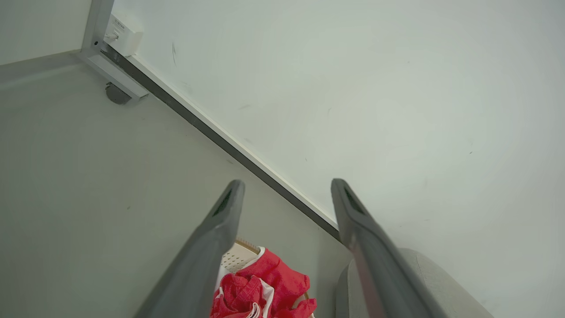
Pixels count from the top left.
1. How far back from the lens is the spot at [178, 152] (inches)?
about 26 inches
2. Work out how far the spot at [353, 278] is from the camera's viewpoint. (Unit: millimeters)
about 646 millimeters
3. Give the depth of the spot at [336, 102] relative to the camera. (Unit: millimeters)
about 640 millimeters
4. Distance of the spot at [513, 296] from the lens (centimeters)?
about 96 centimeters
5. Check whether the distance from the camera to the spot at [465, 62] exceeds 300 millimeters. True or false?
true
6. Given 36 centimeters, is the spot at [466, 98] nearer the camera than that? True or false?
false
